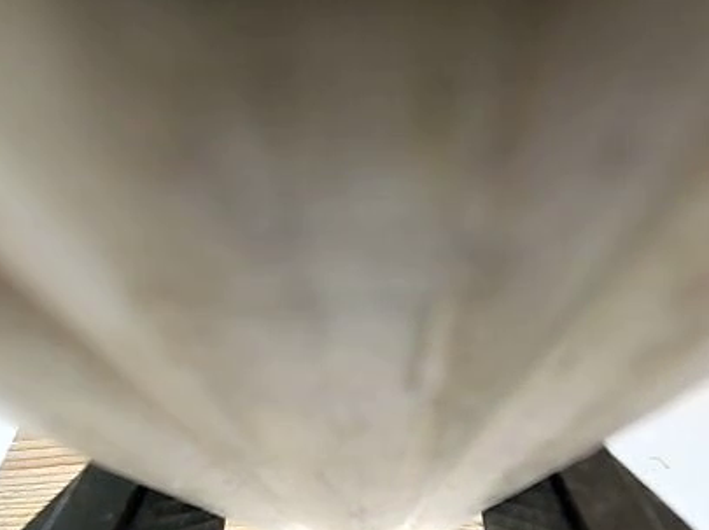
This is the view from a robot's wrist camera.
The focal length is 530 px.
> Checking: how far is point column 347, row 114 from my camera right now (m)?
Around 0.042 metres.
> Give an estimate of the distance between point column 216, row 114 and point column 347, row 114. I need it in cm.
My estimate is 1.0 centimetres.
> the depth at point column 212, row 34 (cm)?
Estimated at 3.9 centimetres.
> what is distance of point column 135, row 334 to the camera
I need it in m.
About 0.053 metres.
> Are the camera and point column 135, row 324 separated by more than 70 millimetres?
Nope
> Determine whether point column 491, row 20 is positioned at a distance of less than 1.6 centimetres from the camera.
Nope
